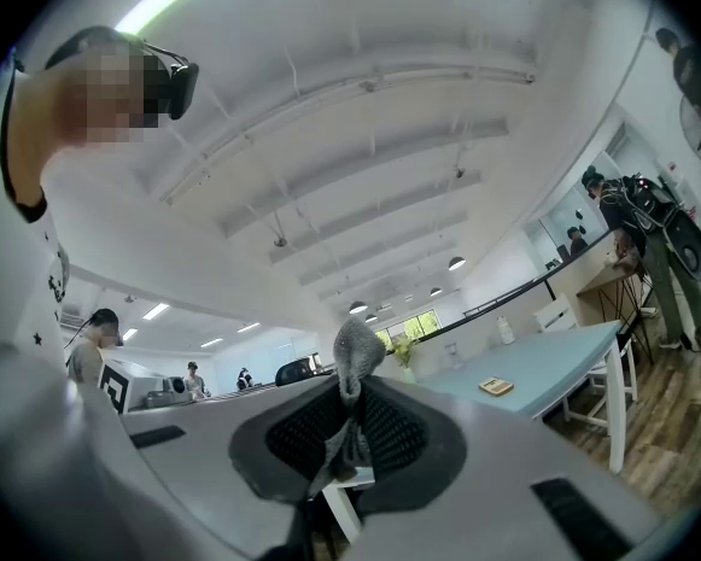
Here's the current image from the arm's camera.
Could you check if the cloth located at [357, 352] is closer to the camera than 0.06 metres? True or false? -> False
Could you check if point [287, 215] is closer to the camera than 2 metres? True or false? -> False
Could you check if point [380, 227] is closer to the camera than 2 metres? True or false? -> False
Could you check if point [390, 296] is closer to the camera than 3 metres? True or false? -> False
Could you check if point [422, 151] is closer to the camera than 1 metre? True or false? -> False
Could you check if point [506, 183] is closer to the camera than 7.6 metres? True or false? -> True
